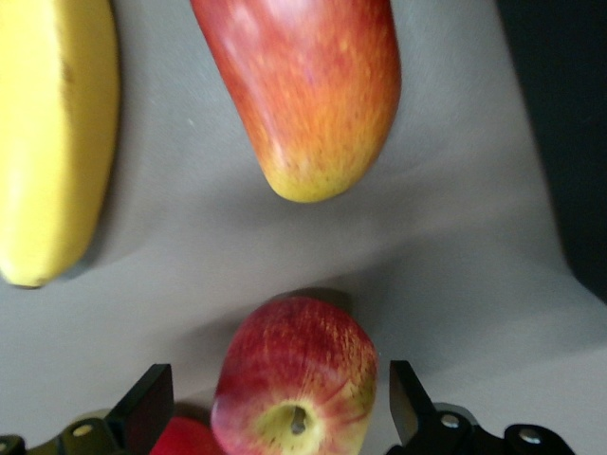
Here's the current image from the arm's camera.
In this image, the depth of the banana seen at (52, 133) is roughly 13.6 cm.
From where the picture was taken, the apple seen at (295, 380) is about 13.5 cm away.
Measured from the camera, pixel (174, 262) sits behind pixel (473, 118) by 2.7 cm.
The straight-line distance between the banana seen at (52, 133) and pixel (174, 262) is 7.8 cm.
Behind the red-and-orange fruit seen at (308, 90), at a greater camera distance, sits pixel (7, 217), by 3.5 cm.
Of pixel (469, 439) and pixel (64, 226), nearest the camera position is pixel (469, 439).
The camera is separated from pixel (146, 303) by 19.4 cm.
